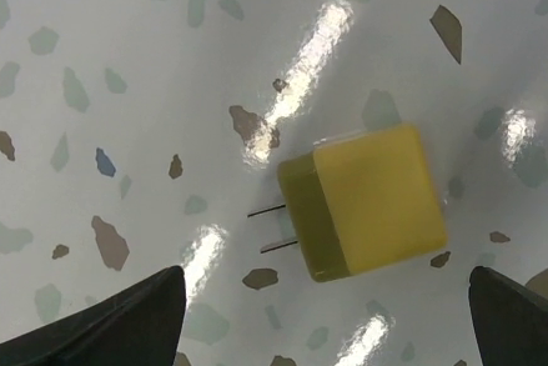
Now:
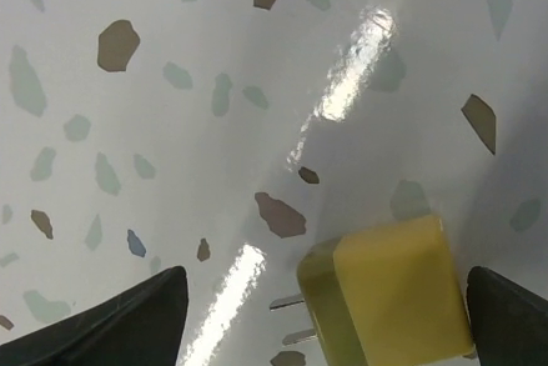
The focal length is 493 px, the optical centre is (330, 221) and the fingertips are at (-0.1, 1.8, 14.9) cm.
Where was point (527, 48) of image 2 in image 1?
out of view
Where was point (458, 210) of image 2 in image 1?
[427, 118]
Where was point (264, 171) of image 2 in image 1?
[238, 84]
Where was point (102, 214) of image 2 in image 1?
[70, 132]
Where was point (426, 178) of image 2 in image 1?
[396, 87]
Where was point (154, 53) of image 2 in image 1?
out of view
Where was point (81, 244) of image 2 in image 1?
[46, 165]
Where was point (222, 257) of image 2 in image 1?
[195, 174]
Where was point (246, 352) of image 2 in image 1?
[219, 272]
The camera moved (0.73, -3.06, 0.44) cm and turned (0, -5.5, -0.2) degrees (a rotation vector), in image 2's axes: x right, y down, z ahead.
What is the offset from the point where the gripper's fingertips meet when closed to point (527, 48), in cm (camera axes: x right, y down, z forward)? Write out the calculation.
Same point in image 1: out of view, so can't triangulate
Depth ≈ 14.1 cm
Right of the camera = (x - centre x) × depth / focal length = (527 - 330) × 14.1 / 493 = 5.6 cm
Down from the camera = (y - centre y) × depth / focal length = (48 - 221) × 14.1 / 493 = -4.9 cm
From the fingertips = (right, down, depth) - fingertips = (5.6, -4.9, 14.1) - (-0.1, 1.8, 14.9) = (5.7, -6.7, -0.8) cm
Between the fingers? no
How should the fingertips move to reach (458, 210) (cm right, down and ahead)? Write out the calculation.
Same point in image 1: (427, 118)
Lens distortion: small
Corrected for the turn = (427, 118) rotated by (0, 5.5, 0.2) degrees = (478, 116)
Shift in y = 116 - 210 = -94 px
Pixels from centre = 116 - 221 = -105 px
Depth = (focal length × move down - pixels from centre × move ahead) / shift = (493 × (-3.06) - (-105) × 0.44) / (-94) = (-1508.58 - (-46.2)) / (-94) = -1462.38 / (-94) = 15.6 cm
Right of the camera = (x - centre x) × depth / focal length = (458 - 330) × 15.6 / 493 = 4.1 cm
Down from the camera = (y - centre y) × depth / focal length = (210 - 221) × 15.6 / 493 = -0.3 cm
From the fingertips = (right, down, depth) - fingertips = (4.1, -0.3, 15.6) - (-0.1, 1.8, 14.9) = (4.2, -2.1, 0.7) cm
Between the fingers? no
